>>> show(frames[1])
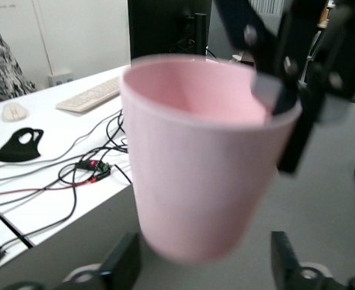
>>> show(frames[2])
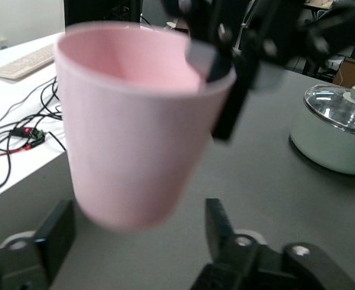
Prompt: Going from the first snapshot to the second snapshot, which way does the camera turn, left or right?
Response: right

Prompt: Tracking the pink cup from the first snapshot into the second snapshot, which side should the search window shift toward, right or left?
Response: left

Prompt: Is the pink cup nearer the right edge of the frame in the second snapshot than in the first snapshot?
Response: no

